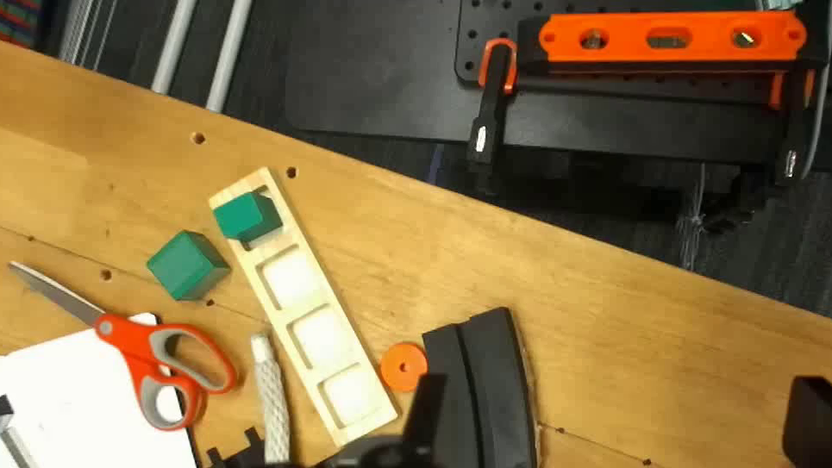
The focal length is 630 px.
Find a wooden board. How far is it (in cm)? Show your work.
Pixel: (278, 261)
Edges: (236, 183), (368, 432)
Span in the image = sqrt((368 - 236)^2 + (432 - 183)^2) = 282 px
Actual span ≈ 21.7 cm
Distance = focal length * actual span / span in the image = 630 * 21.7 / 282 = 48.5 cm
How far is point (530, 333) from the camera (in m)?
0.479
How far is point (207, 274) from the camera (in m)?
0.468
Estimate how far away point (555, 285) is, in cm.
47.6
